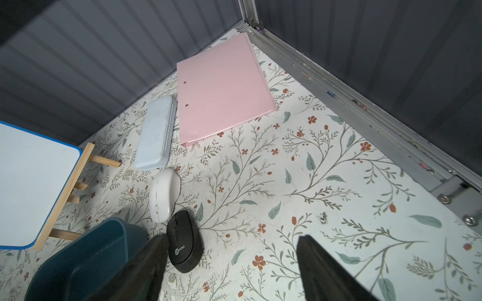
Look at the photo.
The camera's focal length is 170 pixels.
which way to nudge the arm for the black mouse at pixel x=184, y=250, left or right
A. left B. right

A

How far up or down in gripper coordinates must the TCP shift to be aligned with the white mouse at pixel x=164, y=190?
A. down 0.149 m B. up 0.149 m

A

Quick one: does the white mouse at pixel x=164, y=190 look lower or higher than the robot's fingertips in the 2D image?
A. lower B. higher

B

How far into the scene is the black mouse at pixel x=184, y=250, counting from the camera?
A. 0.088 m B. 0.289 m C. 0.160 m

B

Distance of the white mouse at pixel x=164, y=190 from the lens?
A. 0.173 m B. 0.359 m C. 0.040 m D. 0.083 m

B

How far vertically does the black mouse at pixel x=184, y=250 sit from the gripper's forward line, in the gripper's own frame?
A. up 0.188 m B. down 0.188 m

B

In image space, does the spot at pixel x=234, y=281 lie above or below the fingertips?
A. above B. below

B

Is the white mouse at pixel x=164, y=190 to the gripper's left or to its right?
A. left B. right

A

